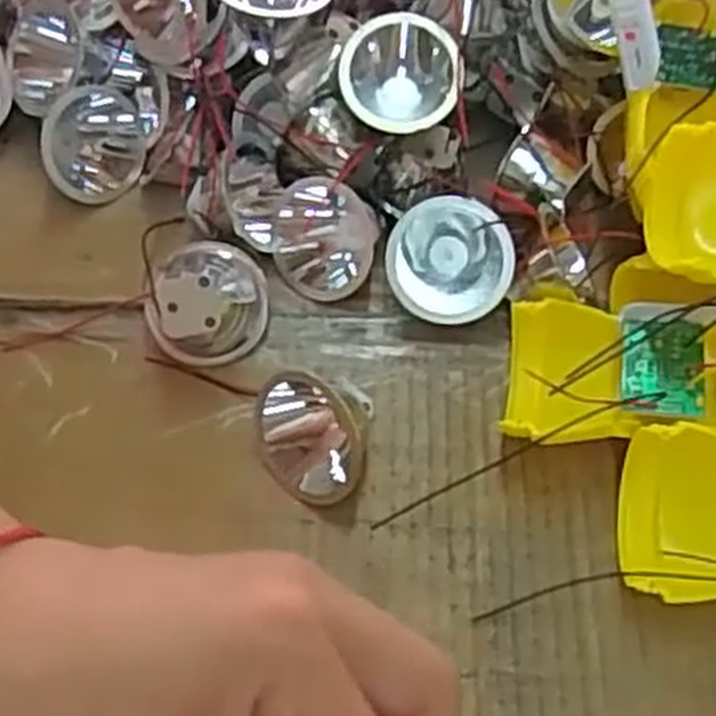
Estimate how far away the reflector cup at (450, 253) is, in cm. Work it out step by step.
Edge pixels: (450, 194), (450, 330)
Physical size ≈ 4.8 cm
Size in the image = 330 - 194 = 136 px
Focal length ≈ 1000 px
Depth = focal length * physical size / size in the image = 1000 * 4.8 / 136 = 35.3 cm
